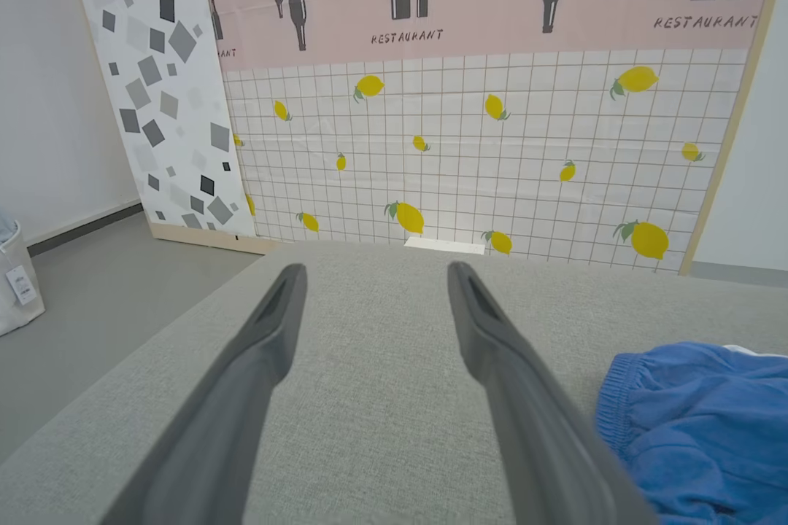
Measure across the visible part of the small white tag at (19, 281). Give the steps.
Real span: about 10.8 cm
Endpoints: (13, 269), (30, 301)
Span in the image = sqrt((30 - 13)^2 + (301 - 269)^2) = 36 px
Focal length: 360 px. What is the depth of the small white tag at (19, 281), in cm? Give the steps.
Depth = focal length * real span / span in the image = 360 * 10.8 / 36 = 108.0 cm
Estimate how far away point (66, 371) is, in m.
0.873
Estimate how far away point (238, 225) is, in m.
1.301
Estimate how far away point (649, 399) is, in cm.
20.9
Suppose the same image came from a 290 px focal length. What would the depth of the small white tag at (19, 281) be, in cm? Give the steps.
Depth = focal length * real span / span in the image = 290 * 10.8 / 36 = 87.0 cm
